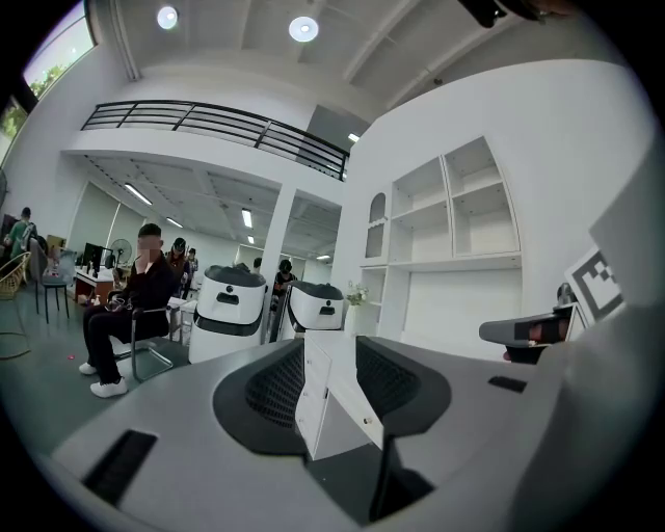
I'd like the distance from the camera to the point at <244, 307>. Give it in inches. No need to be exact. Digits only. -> 43
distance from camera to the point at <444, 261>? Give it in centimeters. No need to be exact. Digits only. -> 66
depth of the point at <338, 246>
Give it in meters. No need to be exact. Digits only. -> 2.30
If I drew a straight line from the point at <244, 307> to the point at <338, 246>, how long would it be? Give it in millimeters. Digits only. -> 1535
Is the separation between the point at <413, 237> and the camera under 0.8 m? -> no
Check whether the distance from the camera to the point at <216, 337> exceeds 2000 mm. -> no
